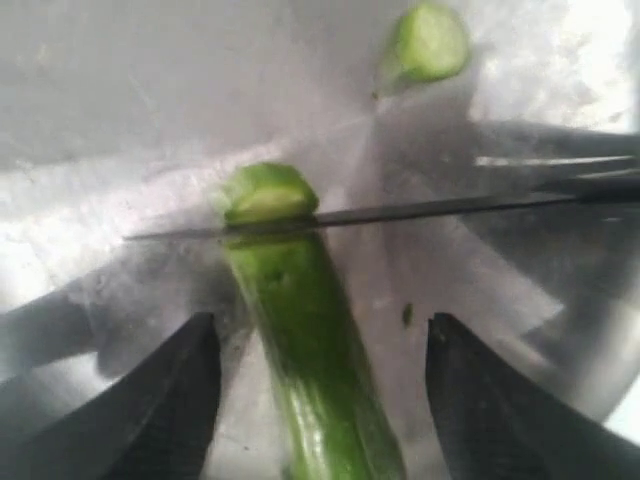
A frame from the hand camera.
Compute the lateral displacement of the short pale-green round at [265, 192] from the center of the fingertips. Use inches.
0.6 to the left
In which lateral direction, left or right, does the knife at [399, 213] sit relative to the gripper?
right
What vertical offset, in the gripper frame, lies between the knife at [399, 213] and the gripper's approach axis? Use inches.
0.7 up
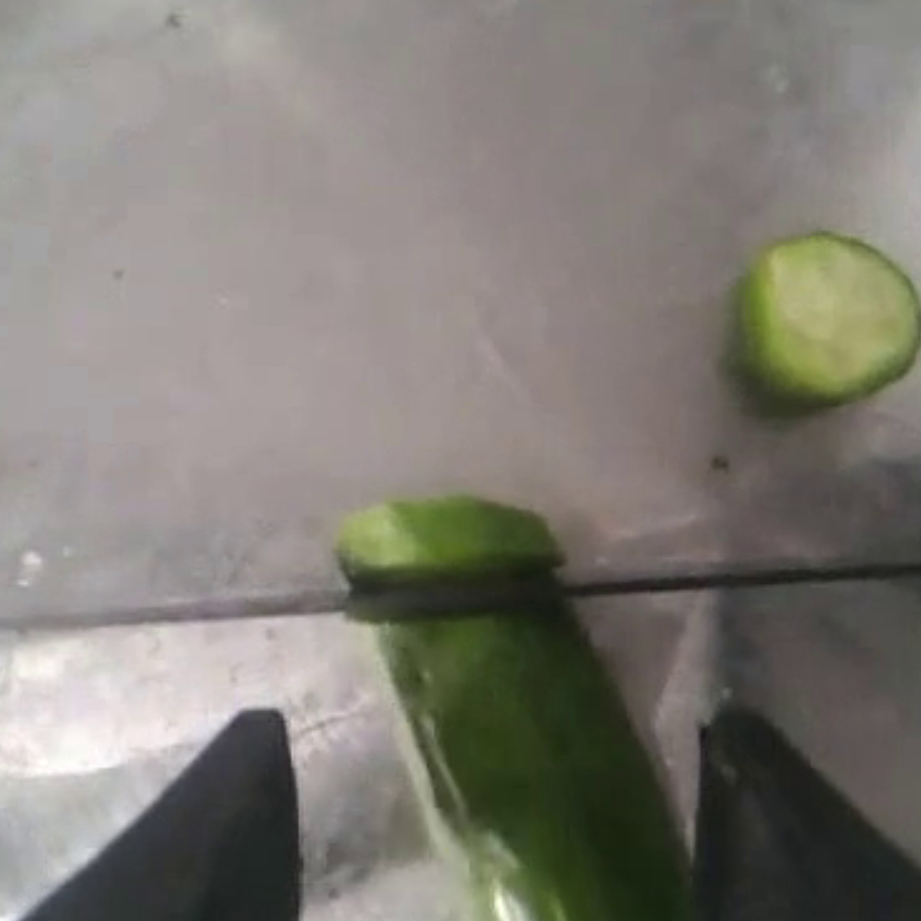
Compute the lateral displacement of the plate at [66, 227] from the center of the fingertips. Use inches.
2.1 to the left
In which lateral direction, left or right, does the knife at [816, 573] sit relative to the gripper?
right
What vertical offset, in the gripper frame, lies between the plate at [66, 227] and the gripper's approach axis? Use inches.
1.8 up
